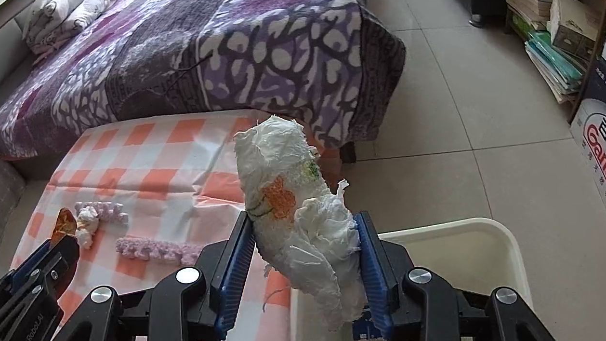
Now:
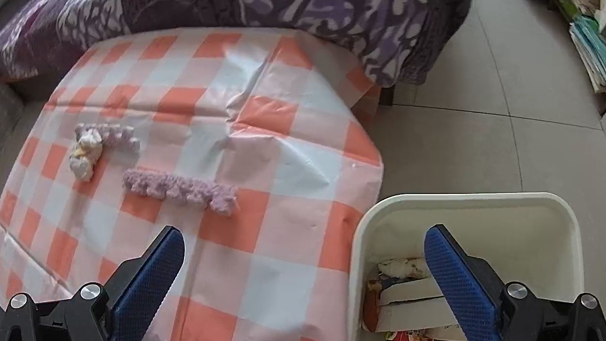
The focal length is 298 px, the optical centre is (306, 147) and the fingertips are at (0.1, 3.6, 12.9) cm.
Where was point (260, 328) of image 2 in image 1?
out of view
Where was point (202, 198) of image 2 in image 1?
[175, 256]
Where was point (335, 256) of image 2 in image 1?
[277, 293]
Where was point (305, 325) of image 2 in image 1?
out of view
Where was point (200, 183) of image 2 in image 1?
[174, 245]
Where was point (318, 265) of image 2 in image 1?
[263, 301]
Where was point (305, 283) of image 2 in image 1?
[254, 317]
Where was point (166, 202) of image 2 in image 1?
[150, 262]
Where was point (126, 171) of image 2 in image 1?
[118, 239]
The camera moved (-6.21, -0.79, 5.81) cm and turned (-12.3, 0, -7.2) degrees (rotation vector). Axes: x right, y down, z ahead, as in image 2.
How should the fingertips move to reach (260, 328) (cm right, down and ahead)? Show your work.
Same point in image 1: out of view, so can't triangulate
Depth by eye ≈ 19.8 cm
Right of the camera ≈ -3.5 cm
Down from the camera ≈ 14.0 cm
From the fingertips = (right, down, depth) − fingertips = (-3.5, 14.0, 19.8) − (0.1, 3.6, 12.9) = (-3.6, 10.4, 6.9) cm
Would closing now pinch that exact spot? no
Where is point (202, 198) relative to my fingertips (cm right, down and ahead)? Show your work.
Same point in image 1: (175, 256)
Lens distortion: too large to triangulate
Depth by eye ≈ 24.9 cm
Right of the camera ≈ -9.1 cm
Down from the camera ≈ 4.5 cm
From the fingertips = (right, down, depth) − fingertips = (-9.1, 4.5, 24.9) − (0.1, 3.6, 12.9) = (-9.2, 0.9, 12.0) cm
Would closing now pinch that exact spot? no
